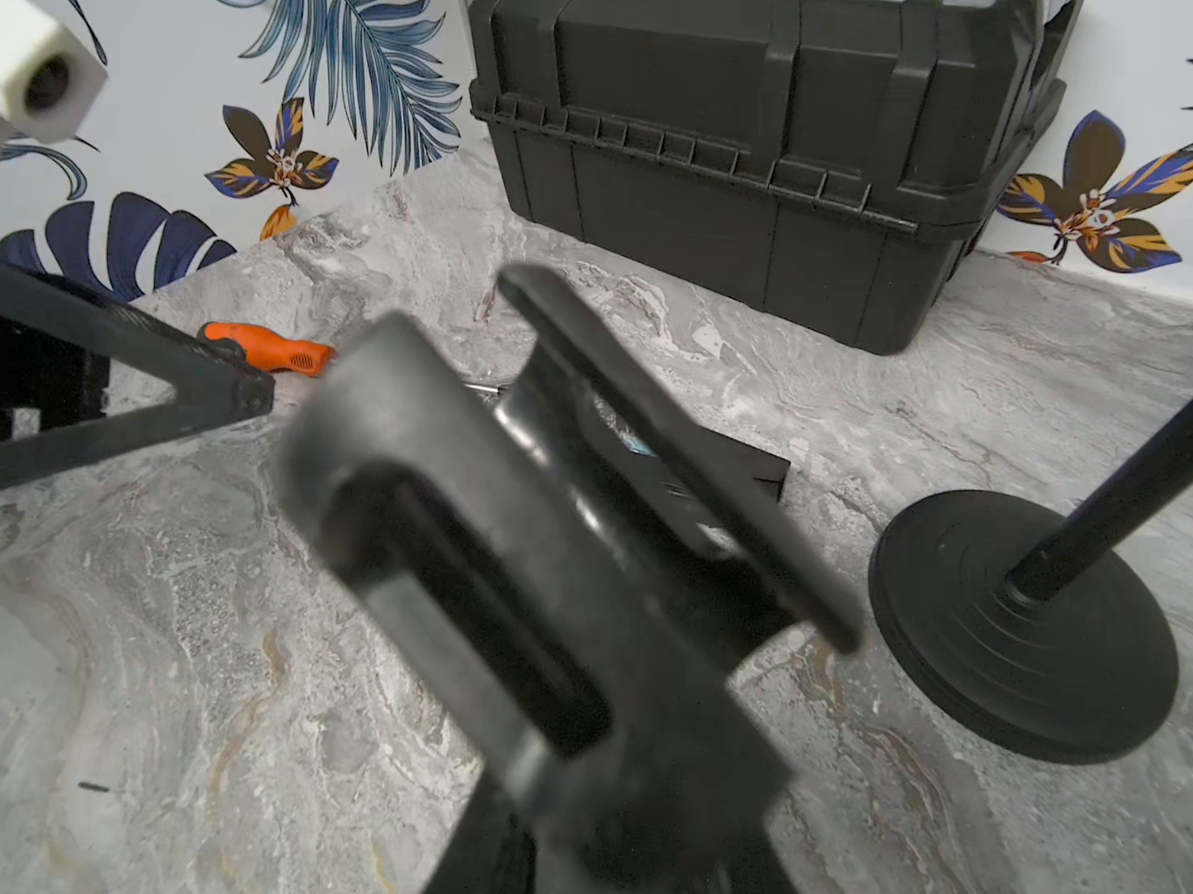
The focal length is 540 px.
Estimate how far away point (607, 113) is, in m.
0.404
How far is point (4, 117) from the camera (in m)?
0.172
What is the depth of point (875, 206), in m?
0.305
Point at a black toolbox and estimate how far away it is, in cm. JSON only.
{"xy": [767, 127], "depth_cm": 32.4}
